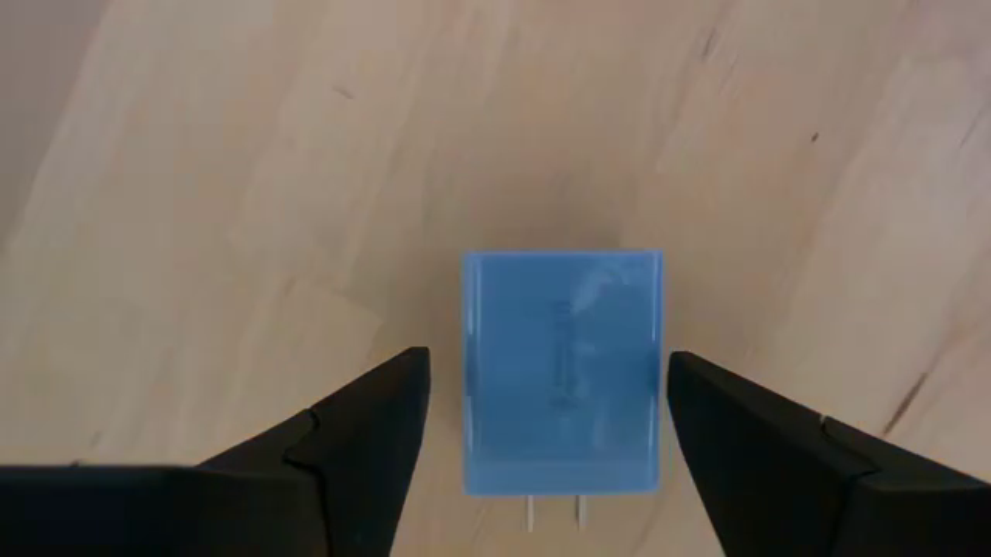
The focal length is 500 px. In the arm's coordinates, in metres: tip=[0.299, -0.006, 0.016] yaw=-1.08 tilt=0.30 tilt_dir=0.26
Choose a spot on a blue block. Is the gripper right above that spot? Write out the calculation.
Blue block: pixel (565, 372)
Going straight down, the gripper lands at: (546, 370)
Error right in the picture ≈ 0.004 m
Error up in the picture ≈ 0.000 m
Picture right, in the arm's axes = (cos(yaw), sin(yaw)) = (cos(-1.08), sin(-1.08)) = (0.471, -0.882)
Picture up, in the arm's axes = (-sin(yaw), cos(yaw)) = (0.882, 0.471)
Move = error right · picture right + error up · picture up = 0.004 · (0.471, -0.882) + 0.000 · (0.882, 0.471) = (0.002, -0.004) m
New position = tip + move = (0.299, -0.006) + (0.002, -0.004) = (0.301, -0.010) m
Distance to move = √(0.002² + (-0.004)²) = 0.004 m
Lined up (within 0.02 m)? 0.004 < 0.02, so yes
